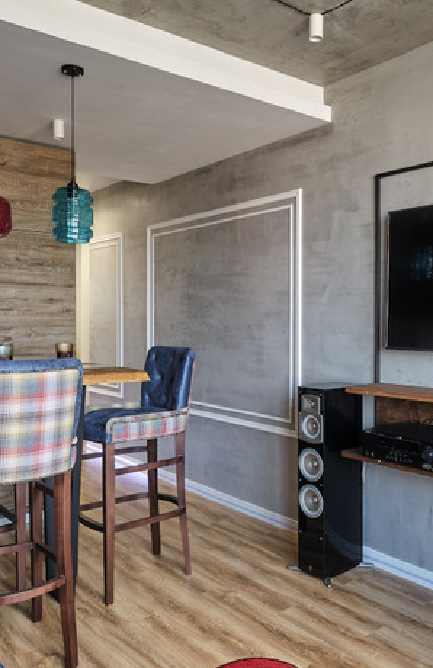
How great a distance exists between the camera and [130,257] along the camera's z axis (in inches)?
233

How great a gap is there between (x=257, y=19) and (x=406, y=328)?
5.47ft

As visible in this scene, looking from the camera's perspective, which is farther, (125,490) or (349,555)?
(125,490)

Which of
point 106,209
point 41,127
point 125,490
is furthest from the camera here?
point 106,209

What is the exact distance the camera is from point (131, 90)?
3291 millimetres

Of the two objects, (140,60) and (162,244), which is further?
(162,244)

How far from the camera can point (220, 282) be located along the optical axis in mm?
4658

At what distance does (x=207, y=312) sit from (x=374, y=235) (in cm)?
176

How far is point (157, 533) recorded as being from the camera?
3665 mm

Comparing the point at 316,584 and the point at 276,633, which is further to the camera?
the point at 316,584

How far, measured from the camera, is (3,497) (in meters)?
4.48

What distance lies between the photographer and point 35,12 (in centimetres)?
268

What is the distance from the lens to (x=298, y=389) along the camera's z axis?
11.1 feet

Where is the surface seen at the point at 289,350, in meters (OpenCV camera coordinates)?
(0.49, 0.11, 3.98)

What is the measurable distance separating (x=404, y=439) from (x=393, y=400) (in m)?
0.50

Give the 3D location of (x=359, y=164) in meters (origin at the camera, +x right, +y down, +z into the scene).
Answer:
(0.82, -0.96, 3.46)

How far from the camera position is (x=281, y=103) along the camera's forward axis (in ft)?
11.3

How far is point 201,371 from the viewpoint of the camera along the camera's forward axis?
491 centimetres

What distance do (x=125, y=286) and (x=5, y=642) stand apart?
146 inches

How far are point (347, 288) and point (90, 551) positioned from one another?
7.05ft

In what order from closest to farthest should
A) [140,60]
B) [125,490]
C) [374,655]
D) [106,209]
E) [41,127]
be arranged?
[374,655], [140,60], [41,127], [125,490], [106,209]

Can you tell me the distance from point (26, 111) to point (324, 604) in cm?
312

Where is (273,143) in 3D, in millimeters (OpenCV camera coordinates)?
(398, -1269, 4115)
